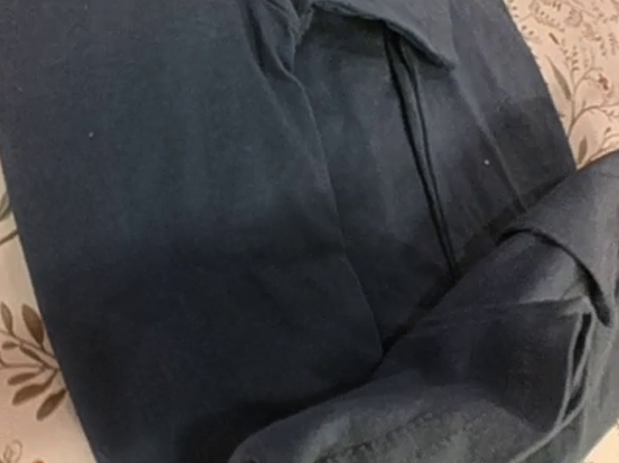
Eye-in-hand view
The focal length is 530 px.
What's the distance from my viewpoint to the spot at pixel x=130, y=281?
A: 15 centimeters
B: 31 centimeters
A: 15 centimeters
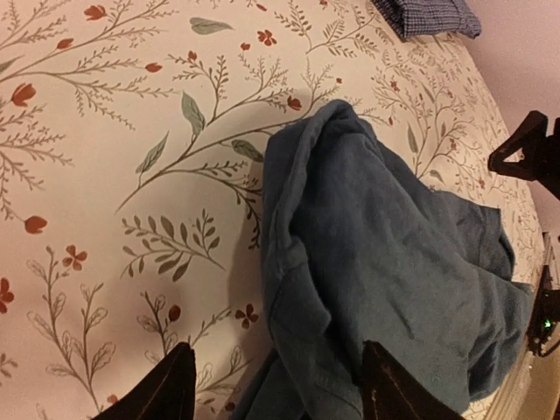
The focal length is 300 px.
What's the distance from my viewpoint to the spot at pixel x=302, y=249?
A: 12 centimeters
B: 24 centimeters
A: 12 centimeters
